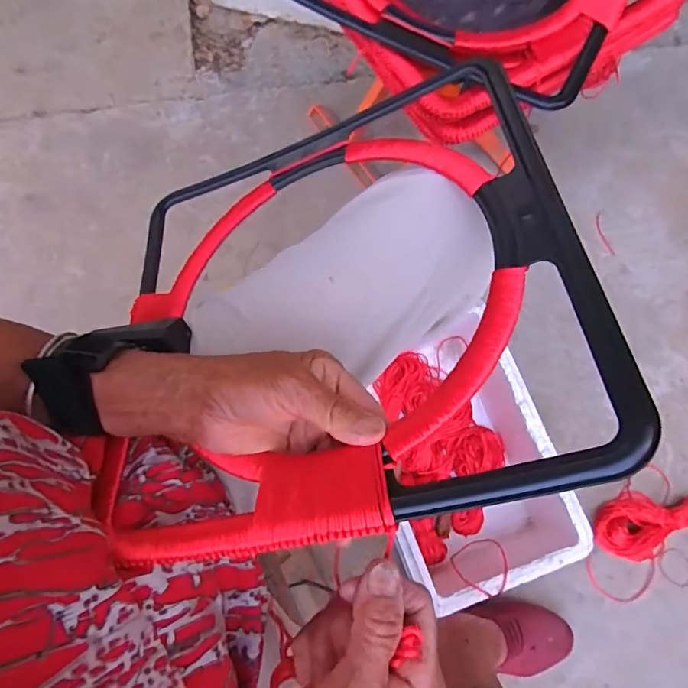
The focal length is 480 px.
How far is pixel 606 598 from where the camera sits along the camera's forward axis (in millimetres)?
675

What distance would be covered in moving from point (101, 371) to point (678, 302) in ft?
2.907

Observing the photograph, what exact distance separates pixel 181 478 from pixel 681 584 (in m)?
0.749

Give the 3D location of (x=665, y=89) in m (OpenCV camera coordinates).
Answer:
(0.604, -0.479, 0.896)

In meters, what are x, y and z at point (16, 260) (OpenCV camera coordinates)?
(-0.545, -0.139, 0.792)

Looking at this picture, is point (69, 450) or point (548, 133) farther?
point (548, 133)

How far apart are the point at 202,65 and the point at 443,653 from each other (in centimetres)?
103.5

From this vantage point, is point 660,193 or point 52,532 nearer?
point 52,532

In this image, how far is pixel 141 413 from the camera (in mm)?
282

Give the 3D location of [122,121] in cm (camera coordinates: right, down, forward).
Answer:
(-40.5, -40.6, 87.2)

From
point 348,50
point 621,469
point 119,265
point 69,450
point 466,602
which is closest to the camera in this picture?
point 621,469

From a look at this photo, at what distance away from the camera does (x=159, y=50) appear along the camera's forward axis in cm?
90.1

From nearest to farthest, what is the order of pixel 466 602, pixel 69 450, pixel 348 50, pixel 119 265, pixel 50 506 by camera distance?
1. pixel 50 506
2. pixel 69 450
3. pixel 466 602
4. pixel 119 265
5. pixel 348 50

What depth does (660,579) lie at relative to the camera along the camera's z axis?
0.696m

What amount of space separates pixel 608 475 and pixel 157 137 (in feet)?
2.913

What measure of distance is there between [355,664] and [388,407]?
492 millimetres

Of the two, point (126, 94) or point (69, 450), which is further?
point (126, 94)

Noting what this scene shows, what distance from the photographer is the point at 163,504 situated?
32.1 cm

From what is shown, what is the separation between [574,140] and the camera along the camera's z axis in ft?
2.788

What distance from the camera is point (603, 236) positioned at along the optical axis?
2.661 ft

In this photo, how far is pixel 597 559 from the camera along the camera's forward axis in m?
0.694

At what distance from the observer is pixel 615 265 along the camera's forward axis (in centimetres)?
80.6

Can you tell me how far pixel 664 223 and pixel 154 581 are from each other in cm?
92.5
